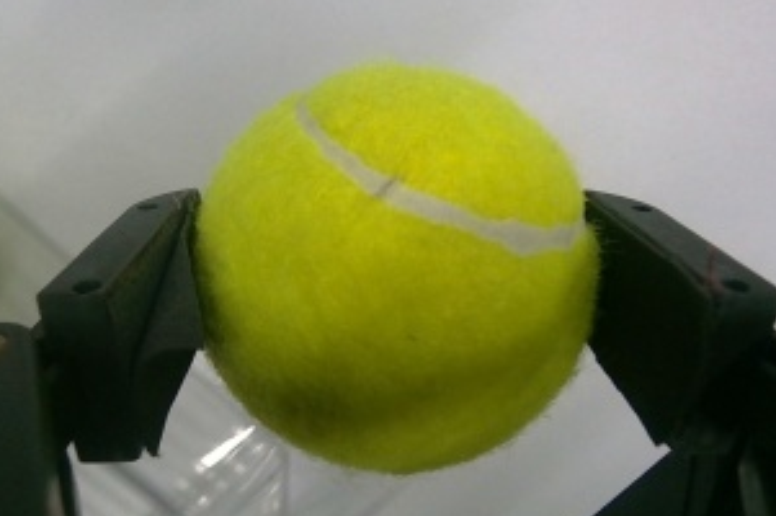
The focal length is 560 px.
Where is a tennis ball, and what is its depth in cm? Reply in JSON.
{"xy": [395, 251], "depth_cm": 7.5}
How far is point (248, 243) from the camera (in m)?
0.083
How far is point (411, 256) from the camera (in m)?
0.075
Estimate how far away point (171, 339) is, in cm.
8.4
